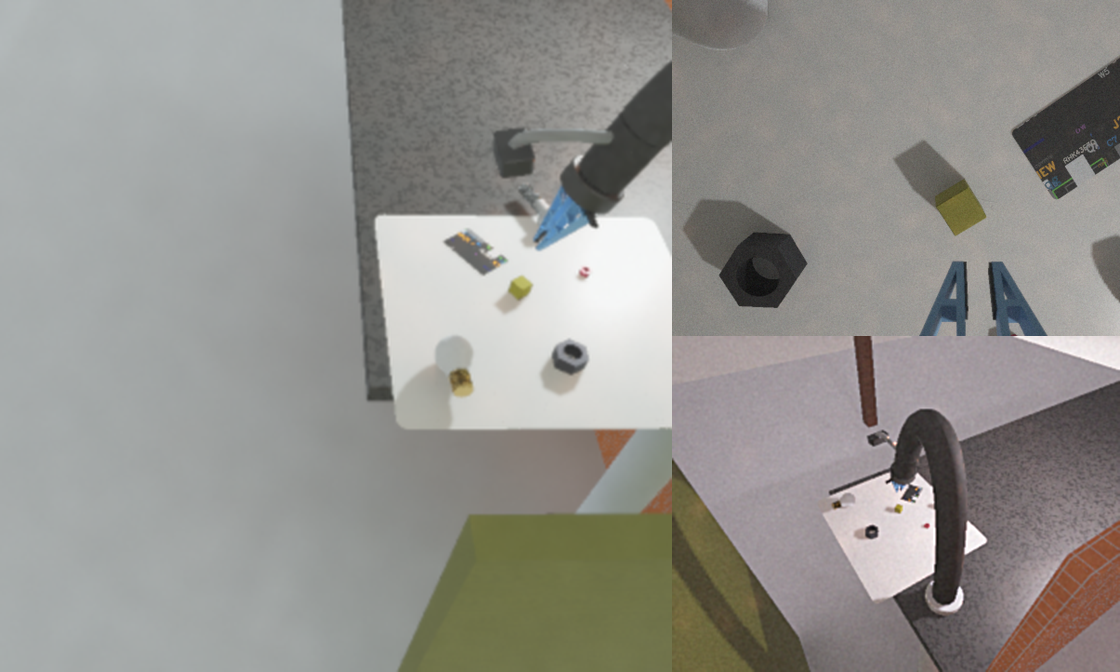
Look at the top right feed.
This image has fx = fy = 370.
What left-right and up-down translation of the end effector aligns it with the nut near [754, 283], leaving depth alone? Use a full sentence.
You point straight at the nut near [754, 283] after moving 13.2cm to the left and 6.8cm down.
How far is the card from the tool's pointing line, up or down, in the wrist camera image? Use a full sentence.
In the gripper's frame, the card sits relative to its pointing line, up or down, at 1.5cm up.
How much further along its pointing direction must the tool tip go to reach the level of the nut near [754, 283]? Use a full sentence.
The forward offset of the nut near [754, 283] from the gripper's fingertips along the gripper's axis is 5.0cm.
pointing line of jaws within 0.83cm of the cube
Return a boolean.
False
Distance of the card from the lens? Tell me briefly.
The camera depth at the card is 23.2cm.
